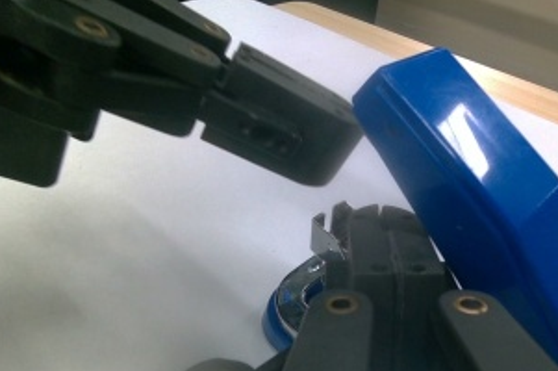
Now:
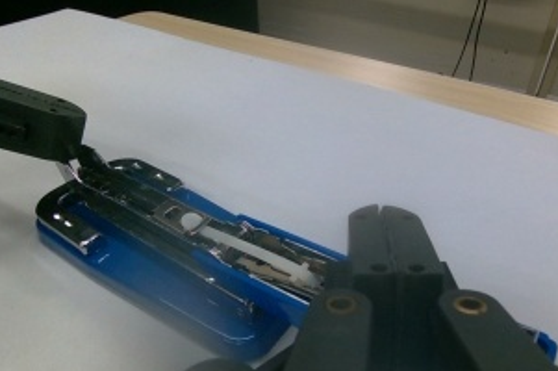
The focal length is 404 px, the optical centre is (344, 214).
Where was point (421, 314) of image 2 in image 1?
on the gripper
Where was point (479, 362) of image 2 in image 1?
on the gripper
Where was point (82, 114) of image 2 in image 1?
moved
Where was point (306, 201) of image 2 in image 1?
out of view
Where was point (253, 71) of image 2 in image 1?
hidden
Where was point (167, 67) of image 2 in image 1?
[357, 81]
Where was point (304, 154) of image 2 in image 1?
out of view
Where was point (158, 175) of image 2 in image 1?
hidden
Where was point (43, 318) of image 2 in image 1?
out of view
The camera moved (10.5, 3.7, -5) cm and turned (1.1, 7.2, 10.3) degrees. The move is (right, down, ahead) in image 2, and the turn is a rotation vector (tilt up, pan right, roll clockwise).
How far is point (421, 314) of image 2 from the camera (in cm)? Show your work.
Match in image 1: it moves with the camera, so can't triangulate
Estimated depth ≈ 7.6 cm
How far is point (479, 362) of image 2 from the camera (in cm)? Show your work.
Match in image 1: it moves with the camera, so can't triangulate
Estimated depth ≈ 5.2 cm
